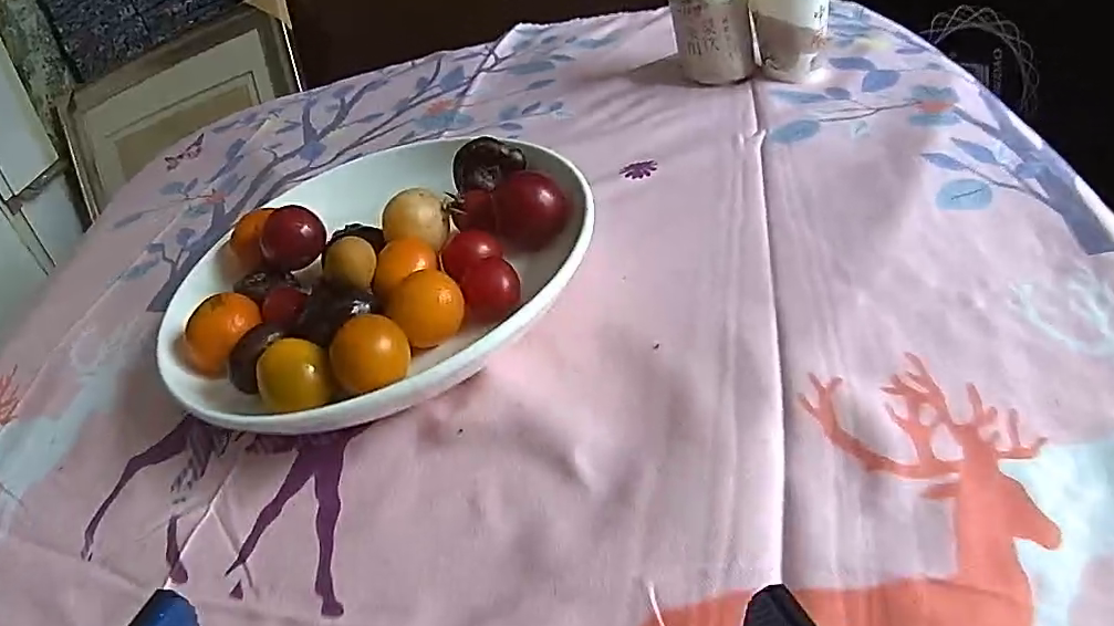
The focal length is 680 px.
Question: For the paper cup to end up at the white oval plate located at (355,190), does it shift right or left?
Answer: left

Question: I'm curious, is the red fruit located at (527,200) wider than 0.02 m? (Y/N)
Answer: Y

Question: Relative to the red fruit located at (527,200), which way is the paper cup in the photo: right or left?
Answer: right

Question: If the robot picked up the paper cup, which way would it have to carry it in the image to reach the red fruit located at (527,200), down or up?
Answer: down

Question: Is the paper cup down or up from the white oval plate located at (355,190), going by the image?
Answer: up

